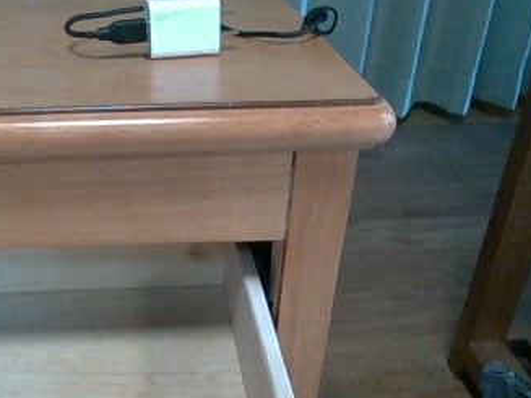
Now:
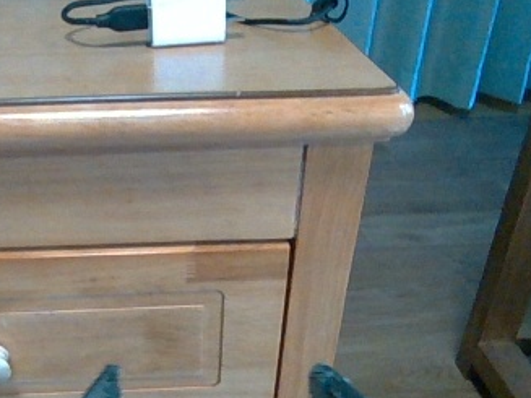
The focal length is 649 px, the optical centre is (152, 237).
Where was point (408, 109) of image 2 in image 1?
[390, 118]
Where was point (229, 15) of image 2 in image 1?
[224, 28]
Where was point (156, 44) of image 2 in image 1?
[155, 56]
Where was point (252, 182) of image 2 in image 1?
[244, 187]
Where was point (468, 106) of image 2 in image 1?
[463, 112]
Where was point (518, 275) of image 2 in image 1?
[507, 277]
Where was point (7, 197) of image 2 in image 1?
[13, 201]
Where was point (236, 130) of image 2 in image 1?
[228, 139]
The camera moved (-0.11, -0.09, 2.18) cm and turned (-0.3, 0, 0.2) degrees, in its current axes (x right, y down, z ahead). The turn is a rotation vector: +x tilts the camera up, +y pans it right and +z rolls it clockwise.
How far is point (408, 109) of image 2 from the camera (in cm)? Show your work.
Same point in image 1: (390, 118)
Lens distortion: small
Corrected for the turn = (390, 118) rotated by (0.3, 0, -0.2) degrees = (390, 114)
Shift in x = 390 − 408 = -18 px
Pixels from centre = 390 − 152 = 238 px
Depth = (focal length × move right − pixels from centre × move ahead) ÷ shift = (649 × (-0.11) − 238 × 2.18) ÷ (-18) = (-71.39 − 518.84) ÷ (-18) = -590.23 ÷ (-18) = 32.8 cm
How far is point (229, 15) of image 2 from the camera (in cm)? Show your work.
Same point in image 1: (224, 28)
Lens distortion: small
Corrected for the turn = (224, 28) rotated by (0.3, 0, -0.2) degrees = (223, 24)
Shift in y = 24 − 15 = 9 px, too small to triangulate
Depth by eye ≈ 46.1 cm
